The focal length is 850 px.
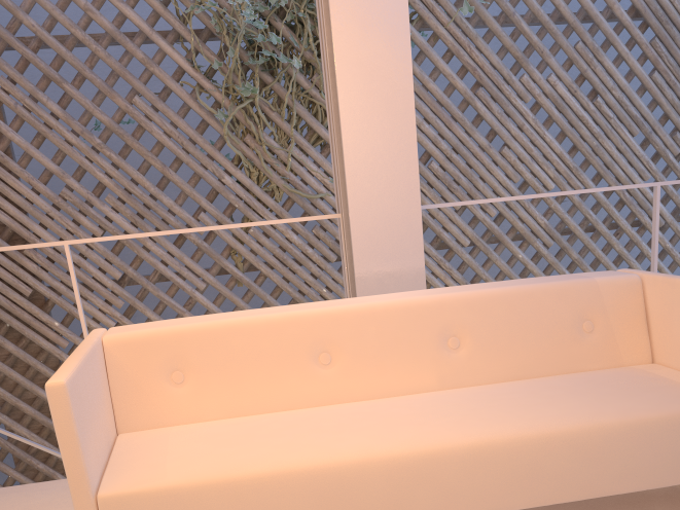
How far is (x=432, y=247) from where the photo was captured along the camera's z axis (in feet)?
11.6

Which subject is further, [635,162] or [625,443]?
[635,162]

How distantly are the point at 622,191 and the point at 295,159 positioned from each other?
4.51ft

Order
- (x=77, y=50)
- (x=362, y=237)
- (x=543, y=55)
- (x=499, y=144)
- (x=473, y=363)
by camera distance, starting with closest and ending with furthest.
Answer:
(x=473, y=363) < (x=362, y=237) < (x=543, y=55) < (x=77, y=50) < (x=499, y=144)

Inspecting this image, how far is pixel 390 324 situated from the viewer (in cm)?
146

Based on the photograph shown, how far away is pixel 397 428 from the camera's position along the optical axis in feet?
3.86

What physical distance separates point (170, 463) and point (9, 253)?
2.23m

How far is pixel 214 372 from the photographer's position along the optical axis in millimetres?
1403

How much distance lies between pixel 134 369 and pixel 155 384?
0.04 meters

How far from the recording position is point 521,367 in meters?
1.46

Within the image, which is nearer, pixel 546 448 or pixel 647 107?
pixel 546 448

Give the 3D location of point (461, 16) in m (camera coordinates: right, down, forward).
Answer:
(0.45, -0.81, 3.54)

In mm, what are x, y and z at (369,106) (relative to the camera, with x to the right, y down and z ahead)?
(60, -266, 1824)

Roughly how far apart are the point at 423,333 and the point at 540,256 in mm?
2383

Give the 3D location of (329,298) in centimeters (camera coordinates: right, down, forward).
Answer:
(-4, 17, 344)

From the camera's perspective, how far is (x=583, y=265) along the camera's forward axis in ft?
12.2

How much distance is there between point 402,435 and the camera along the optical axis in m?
1.15

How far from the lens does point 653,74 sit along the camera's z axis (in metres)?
3.76

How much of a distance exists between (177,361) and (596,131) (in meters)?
2.71

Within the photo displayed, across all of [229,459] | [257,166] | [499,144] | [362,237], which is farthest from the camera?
[499,144]

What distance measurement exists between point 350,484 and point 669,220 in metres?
3.10

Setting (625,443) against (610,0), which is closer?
(625,443)

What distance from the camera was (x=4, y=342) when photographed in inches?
123
